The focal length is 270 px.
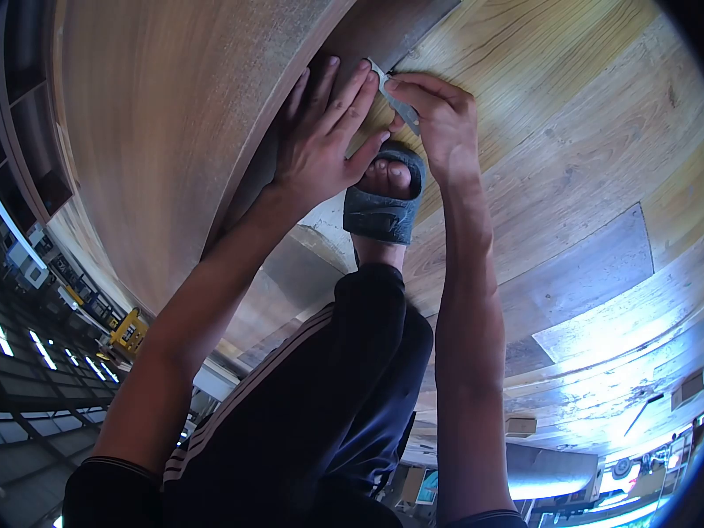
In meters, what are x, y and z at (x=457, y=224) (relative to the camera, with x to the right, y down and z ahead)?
(0.112, -0.041, 0.271)

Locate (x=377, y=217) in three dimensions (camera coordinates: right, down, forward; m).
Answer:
(0.035, -0.065, 0.375)

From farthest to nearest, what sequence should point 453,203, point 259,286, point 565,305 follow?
point 259,286 > point 565,305 > point 453,203

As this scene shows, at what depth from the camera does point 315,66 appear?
0.824 feet

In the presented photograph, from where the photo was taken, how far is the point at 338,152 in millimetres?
281

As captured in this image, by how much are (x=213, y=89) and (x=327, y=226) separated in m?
0.395

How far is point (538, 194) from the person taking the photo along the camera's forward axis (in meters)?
0.317

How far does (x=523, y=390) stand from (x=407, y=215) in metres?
0.854

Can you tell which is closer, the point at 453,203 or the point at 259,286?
the point at 453,203

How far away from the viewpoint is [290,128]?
11.20 inches

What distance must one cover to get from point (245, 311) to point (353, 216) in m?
0.812

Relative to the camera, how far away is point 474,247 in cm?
26.7

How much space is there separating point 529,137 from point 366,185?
24.2 cm

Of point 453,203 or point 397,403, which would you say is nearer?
point 453,203

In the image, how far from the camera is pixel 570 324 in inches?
18.10

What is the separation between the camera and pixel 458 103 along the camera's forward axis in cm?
22.0

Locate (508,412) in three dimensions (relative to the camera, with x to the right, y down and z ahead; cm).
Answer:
(72.8, 66.8, 94.8)

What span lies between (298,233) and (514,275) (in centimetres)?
43.8

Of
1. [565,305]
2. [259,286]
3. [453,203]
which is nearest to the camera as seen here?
[453,203]

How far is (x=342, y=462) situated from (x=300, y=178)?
456 millimetres

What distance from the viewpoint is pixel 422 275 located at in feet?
1.726

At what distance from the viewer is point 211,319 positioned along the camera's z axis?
0.917ft
